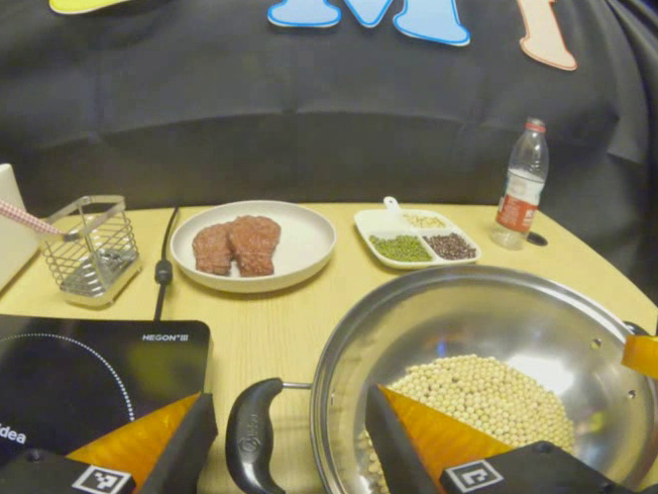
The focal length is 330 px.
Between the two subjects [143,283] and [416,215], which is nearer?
[143,283]

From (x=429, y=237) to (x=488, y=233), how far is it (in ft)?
0.477

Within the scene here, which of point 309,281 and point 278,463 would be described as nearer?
point 278,463

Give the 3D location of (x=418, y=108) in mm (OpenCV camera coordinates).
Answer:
(163, -272, 503)

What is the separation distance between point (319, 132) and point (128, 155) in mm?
330

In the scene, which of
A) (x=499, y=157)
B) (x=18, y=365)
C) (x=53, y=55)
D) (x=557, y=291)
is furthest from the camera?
(x=499, y=157)

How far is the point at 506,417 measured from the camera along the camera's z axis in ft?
0.611

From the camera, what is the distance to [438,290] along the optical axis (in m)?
0.249

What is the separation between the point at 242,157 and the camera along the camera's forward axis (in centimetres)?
50.5

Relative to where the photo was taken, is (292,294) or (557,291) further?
(292,294)

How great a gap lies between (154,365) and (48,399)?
86mm

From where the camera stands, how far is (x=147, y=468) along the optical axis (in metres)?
0.069

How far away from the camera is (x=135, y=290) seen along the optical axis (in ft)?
1.083

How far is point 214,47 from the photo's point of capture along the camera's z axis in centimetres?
39.8

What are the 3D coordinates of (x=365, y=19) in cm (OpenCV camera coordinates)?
(8.2, -43.4, 41.5)

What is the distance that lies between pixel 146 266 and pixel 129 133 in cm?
27.4

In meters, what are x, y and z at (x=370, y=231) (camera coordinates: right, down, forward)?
(0.061, -0.025, 0.460)

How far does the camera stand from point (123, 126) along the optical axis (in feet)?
1.404

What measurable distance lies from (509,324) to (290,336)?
0.681 ft

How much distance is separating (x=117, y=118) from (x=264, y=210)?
1.044ft

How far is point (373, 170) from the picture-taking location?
0.548 m

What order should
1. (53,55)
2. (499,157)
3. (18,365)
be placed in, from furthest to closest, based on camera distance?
(499,157) → (53,55) → (18,365)

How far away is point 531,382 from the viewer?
0.216m
